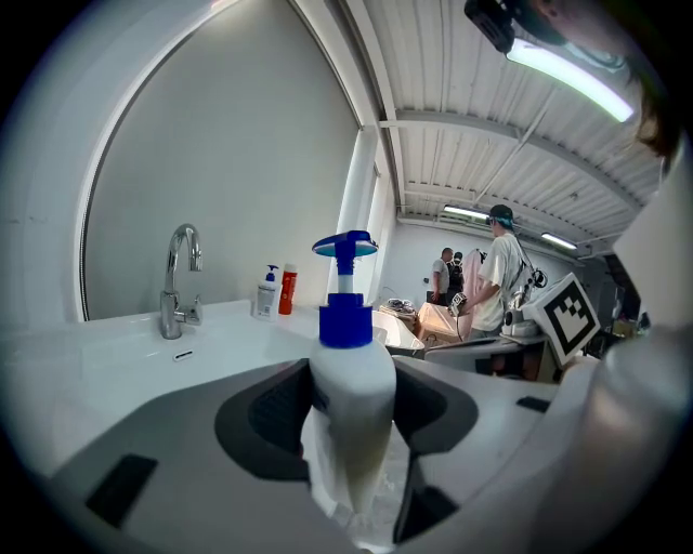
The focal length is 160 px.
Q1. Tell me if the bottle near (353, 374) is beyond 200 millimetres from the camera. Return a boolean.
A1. false

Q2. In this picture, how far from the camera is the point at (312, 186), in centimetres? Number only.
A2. 100

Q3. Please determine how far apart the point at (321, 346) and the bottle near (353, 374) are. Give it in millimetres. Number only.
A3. 28

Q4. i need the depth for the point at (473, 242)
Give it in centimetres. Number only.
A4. 359

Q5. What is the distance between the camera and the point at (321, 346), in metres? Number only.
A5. 0.10

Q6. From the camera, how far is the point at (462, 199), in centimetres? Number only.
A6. 266

